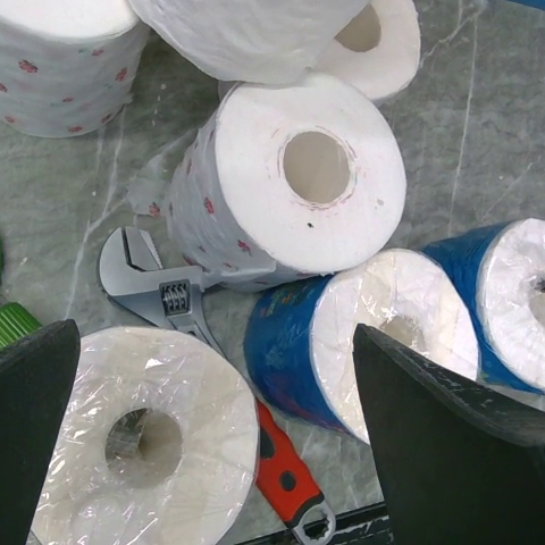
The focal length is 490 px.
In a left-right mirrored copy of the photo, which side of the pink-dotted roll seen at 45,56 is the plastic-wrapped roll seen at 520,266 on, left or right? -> left
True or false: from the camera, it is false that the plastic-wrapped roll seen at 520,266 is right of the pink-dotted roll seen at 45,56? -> false
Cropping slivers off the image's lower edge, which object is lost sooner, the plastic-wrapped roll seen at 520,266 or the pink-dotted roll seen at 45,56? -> the plastic-wrapped roll
